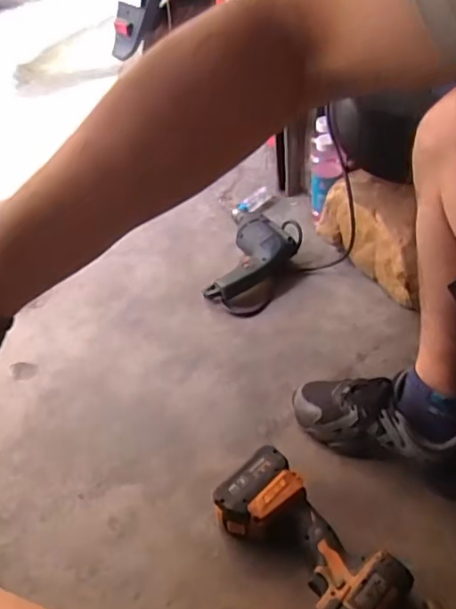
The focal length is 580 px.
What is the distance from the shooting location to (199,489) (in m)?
0.813

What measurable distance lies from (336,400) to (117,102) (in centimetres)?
60.7

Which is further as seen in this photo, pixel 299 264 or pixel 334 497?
pixel 299 264

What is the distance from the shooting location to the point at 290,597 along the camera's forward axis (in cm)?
68.3

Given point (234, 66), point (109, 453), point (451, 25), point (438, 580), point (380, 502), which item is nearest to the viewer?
point (451, 25)

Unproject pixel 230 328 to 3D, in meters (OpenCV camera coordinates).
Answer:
(0.004, 0.045, 1.068)

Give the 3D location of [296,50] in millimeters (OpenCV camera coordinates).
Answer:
(37, -137, 317)

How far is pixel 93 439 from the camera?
0.892 m

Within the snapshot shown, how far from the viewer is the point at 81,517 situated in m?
0.799

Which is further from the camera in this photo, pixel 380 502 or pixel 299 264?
pixel 299 264

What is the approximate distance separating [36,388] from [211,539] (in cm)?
42.0

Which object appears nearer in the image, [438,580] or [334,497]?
[438,580]

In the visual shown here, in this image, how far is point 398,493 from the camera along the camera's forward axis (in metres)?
0.795

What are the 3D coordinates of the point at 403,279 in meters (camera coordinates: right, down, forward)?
(0.298, -0.042, 0.993)

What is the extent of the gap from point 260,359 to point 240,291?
15.3 cm

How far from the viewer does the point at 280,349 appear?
1.015 meters

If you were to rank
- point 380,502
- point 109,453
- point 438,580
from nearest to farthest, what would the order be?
point 438,580, point 380,502, point 109,453

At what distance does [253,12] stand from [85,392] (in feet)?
2.451

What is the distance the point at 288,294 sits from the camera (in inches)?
44.01

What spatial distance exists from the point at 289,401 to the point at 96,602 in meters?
0.391

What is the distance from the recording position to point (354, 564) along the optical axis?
0.671 meters

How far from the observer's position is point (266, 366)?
0.985m

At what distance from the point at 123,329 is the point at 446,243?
2.040 feet
